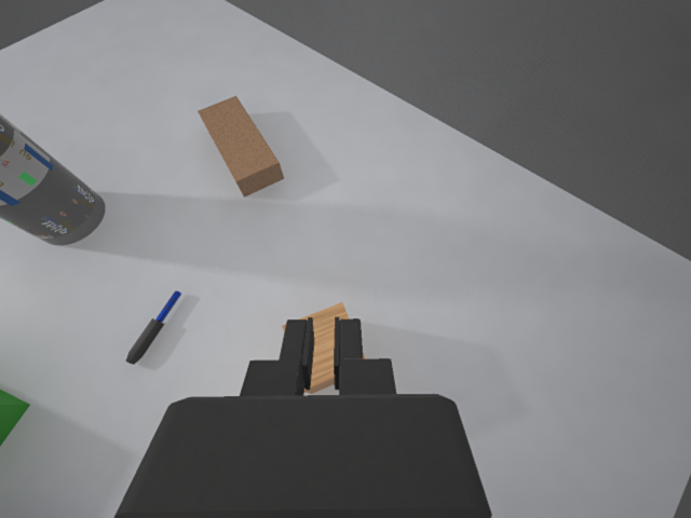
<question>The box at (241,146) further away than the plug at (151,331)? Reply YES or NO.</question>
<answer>YES</answer>
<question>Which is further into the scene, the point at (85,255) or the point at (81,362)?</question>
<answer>the point at (85,255)</answer>
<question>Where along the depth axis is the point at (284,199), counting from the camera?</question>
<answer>roughly 0.34 m</answer>
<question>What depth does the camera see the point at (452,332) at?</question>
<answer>roughly 0.27 m</answer>
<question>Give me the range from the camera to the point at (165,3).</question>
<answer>roughly 0.51 m</answer>
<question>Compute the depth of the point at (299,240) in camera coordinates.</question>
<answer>roughly 0.32 m</answer>
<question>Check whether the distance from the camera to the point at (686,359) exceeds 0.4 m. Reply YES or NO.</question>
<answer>NO</answer>
